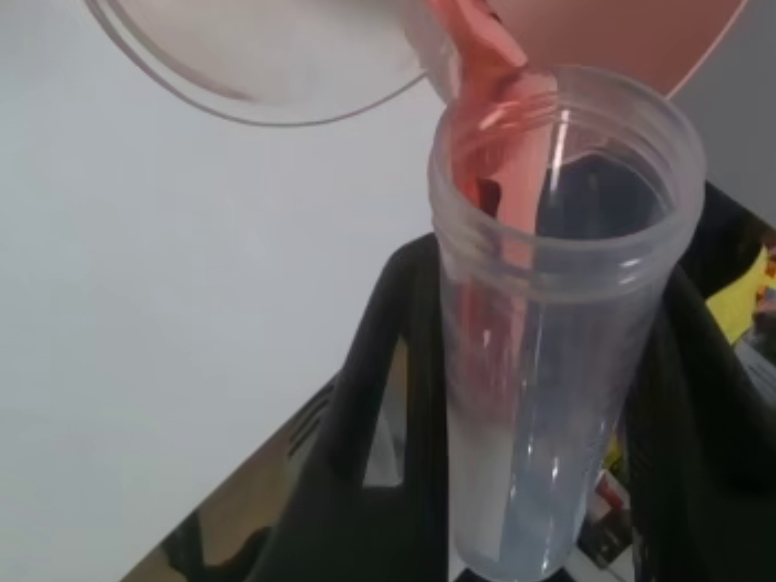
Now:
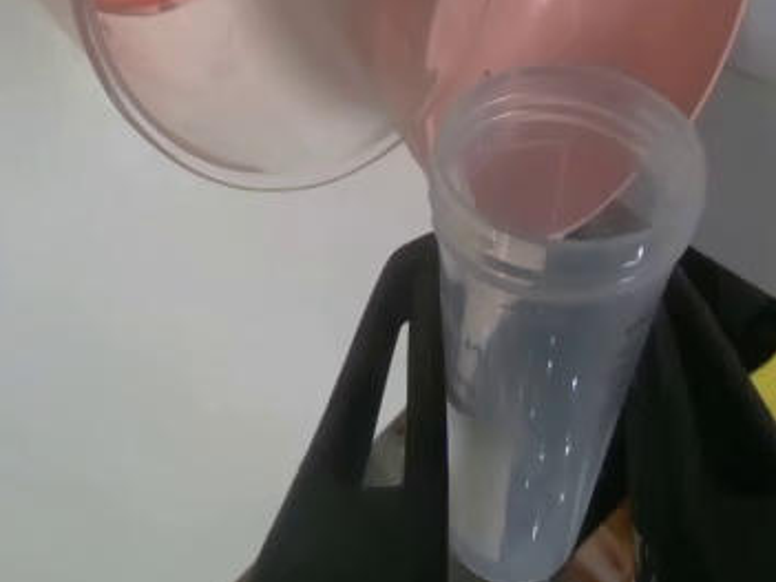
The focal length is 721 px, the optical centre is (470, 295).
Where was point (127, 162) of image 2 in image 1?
[108, 75]
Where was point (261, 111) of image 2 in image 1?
[260, 18]
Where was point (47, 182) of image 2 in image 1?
[16, 97]
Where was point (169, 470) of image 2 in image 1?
[153, 398]
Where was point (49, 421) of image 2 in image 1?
[26, 354]
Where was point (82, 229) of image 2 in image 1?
[58, 150]
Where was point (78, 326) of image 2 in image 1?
[55, 255]
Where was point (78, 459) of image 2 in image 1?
[58, 391]
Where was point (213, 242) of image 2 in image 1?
[203, 164]
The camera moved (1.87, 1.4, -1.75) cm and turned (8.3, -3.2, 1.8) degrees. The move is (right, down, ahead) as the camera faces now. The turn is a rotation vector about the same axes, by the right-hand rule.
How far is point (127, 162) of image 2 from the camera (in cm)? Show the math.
Same point in image 1: (108, 75)
Lens distortion: small
Corrected for the turn = (108, 75) rotated by (-8.3, 3.2, -1.8) degrees = (163, 199)
Parallax in y = 199 − 162 = 37 px
Pixels from centre = 199 − 295 = -96 px
Depth = (focal length × move down − pixels from centre × move ahead) ÷ parallax = (721 × 1.4 − (-96) × (-1.75)) ÷ 37 = (1009.4 − 168) ÷ 37 = 841.4 ÷ 37 = 22.7 cm
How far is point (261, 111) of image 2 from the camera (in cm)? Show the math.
Same point in image 1: (260, 18)
Lens distortion: small
Corrected for the turn = (260, 18) rotated by (-8.3, 3.2, -1.8) degrees = (304, 141)
Parallax in x = 304 − 261 = 43 px
Pixels from centre = 304 − 470 = -166 px
Depth = (focal length × move right − pixels from centre × move ahead) ÷ parallax = (721 × 1.87 − (-166) × (-1.75)) ÷ 43 = (1348.27 − 290.5) ÷ 43 = 1057.77 ÷ 43 = 24.6 cm
